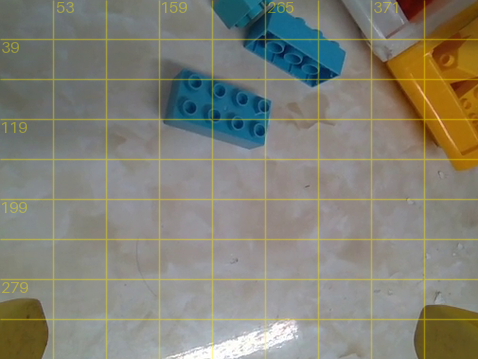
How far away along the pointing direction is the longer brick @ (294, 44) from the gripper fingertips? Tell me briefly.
Close to 7.5 in.
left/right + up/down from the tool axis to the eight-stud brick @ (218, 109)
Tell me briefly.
Just 0.3 in to the left and 0.5 in up.
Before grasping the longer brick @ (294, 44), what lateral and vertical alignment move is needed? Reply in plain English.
Needs 1.6 in to the right and 1.9 in up to point at the longer brick @ (294, 44).
